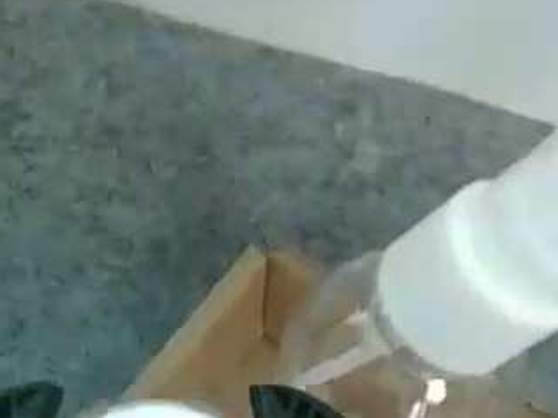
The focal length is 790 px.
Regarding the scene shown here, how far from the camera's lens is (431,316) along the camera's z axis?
0.106 meters

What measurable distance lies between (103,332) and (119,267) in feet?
0.070

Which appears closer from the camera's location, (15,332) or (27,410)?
(27,410)

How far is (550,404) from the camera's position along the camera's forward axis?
8.96 inches

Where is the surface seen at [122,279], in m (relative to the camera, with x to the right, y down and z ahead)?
(-0.046, 0.021, 0.230)

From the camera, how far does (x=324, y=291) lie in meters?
0.142

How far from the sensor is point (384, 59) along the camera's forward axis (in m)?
0.278

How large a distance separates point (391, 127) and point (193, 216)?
0.243 ft

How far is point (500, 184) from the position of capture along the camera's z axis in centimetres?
10.2

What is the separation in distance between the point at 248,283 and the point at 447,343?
8.9cm

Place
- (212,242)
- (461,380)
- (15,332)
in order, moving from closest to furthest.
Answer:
1. (461,380)
2. (15,332)
3. (212,242)

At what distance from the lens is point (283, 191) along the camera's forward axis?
25.3 centimetres

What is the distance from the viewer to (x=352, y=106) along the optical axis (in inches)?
10.80

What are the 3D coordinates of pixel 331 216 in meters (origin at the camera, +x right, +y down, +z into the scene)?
(0.016, 0.002, 0.250)

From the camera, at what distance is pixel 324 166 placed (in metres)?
0.260

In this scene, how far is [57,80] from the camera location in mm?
266

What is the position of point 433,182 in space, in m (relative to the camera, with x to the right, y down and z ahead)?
(0.048, -0.008, 0.261)

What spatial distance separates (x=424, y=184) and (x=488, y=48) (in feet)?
0.154

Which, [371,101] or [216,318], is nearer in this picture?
[216,318]

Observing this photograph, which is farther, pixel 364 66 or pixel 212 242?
pixel 364 66

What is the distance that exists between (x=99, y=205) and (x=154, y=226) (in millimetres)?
19

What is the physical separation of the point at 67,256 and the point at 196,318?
66mm

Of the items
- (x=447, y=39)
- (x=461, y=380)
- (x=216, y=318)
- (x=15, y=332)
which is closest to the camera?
(x=461, y=380)
